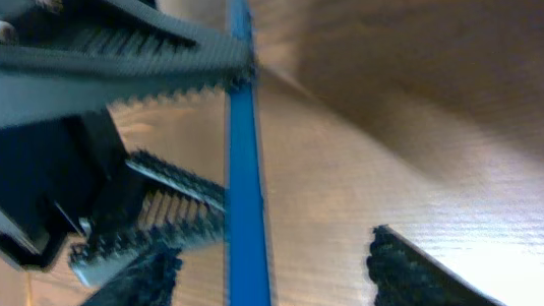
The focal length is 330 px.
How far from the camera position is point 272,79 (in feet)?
0.79

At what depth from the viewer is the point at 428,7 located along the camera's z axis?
0.17m

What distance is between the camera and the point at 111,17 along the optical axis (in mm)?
96

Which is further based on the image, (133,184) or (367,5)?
(367,5)

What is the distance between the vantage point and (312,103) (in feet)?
0.72

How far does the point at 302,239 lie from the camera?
23.0 centimetres

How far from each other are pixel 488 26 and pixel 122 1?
0.16 meters

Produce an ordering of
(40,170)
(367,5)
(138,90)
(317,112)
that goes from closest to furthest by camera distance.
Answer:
1. (138,90)
2. (40,170)
3. (367,5)
4. (317,112)

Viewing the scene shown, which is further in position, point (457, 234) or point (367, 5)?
point (367, 5)

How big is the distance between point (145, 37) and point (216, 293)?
25.1cm

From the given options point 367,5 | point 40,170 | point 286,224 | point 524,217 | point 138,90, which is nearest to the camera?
point 138,90

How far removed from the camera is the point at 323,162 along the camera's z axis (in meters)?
0.22

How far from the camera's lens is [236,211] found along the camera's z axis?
73 millimetres

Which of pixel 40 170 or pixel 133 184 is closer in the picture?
pixel 40 170

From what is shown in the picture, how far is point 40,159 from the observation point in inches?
4.52

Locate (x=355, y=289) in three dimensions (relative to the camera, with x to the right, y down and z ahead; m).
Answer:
(0.051, 0.084, 0.207)

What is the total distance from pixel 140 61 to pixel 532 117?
0.16 meters

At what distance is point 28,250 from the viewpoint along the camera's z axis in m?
0.12

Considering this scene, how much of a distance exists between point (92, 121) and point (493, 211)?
0.19 m

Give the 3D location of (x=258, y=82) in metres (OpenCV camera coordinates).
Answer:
(-0.010, -0.053, 0.249)

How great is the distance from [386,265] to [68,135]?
12.8 centimetres

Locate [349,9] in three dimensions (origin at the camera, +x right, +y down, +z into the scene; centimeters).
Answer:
(4.7, -8.8, 20.1)

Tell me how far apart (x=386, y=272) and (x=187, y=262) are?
27.0cm
